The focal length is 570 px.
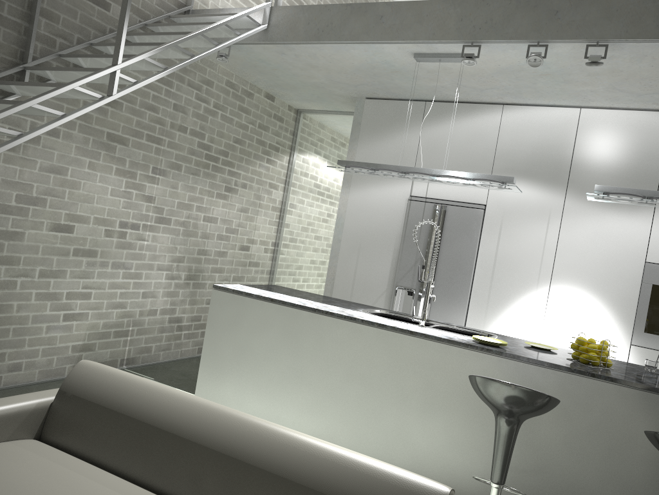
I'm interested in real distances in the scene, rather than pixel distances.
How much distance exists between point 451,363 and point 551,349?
751 millimetres

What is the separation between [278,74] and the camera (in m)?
5.68

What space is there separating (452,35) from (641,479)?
3.02 m

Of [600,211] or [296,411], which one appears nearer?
[296,411]

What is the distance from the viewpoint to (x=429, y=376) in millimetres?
3569

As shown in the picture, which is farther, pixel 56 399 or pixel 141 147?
pixel 141 147

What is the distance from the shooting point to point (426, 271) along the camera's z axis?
5.51 m

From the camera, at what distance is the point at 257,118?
6389 mm

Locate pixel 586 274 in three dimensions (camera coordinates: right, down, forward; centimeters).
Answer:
(223, 23, 494)

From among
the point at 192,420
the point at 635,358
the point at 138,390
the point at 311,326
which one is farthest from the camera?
the point at 635,358

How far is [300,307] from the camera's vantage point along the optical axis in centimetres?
401

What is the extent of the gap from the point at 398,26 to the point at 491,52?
71 cm

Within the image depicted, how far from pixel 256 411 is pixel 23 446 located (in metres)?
1.91

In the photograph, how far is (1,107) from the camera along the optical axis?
3311 millimetres

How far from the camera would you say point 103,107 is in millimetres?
4544

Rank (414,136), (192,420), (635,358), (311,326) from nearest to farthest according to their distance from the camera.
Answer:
(192,420)
(311,326)
(635,358)
(414,136)

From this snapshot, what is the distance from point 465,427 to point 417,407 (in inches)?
12.4

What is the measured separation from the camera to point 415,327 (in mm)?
3838

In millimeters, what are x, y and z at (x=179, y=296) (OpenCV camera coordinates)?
(-1498, 484, 5688)

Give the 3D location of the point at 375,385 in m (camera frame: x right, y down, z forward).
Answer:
(0.30, 0.90, 3.72)

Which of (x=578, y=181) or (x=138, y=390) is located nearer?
(x=138, y=390)

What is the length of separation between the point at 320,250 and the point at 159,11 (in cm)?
313

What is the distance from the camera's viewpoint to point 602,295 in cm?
488
